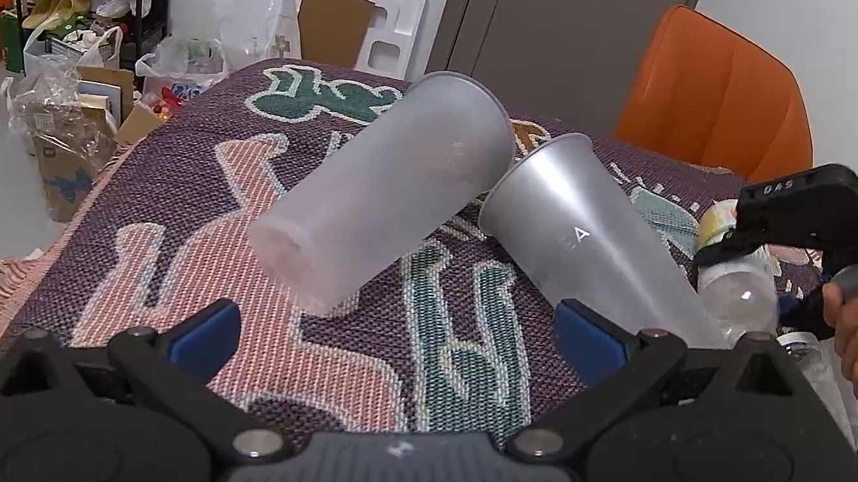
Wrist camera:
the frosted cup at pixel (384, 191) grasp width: 0.064 metres.
